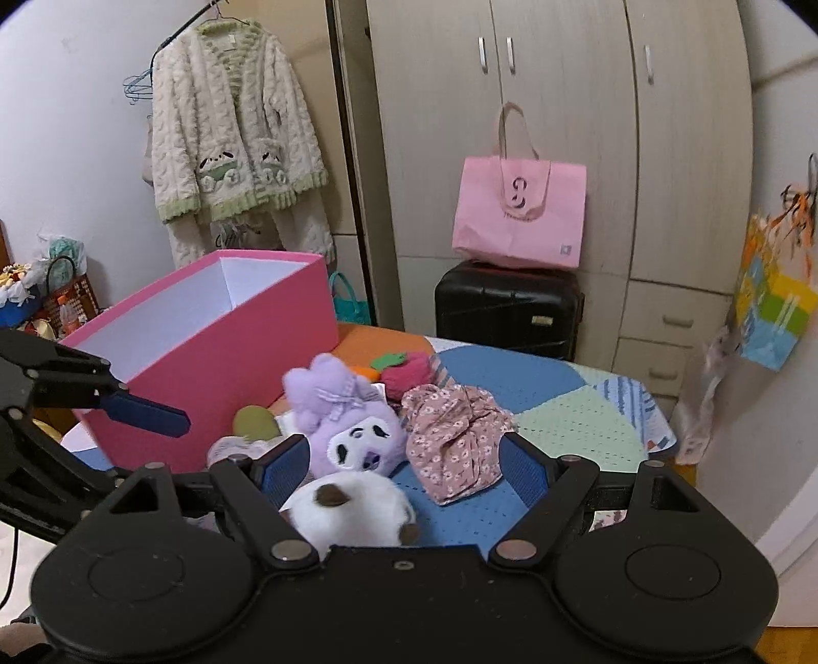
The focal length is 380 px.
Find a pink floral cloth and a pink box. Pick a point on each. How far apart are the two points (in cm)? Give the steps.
Pink floral cloth: pixel (455, 434), depth ≈ 24.5 cm
Pink box: pixel (225, 352), depth ≈ 30.2 cm
Offset across the image ≈ 19.4 cm
Depth offset = 30.2 - 24.5 = 5.7 cm
Straight-line distance = √(offset across the image² + depth offset²) = √(19.4² + 5.7²) = 20.2 cm
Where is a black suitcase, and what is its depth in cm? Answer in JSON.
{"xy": [509, 308], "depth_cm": 85.6}
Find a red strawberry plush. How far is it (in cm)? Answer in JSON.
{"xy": [409, 370], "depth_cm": 32.6}
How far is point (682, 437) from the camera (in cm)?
90.5
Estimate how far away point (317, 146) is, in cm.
108.8
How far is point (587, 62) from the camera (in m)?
0.64
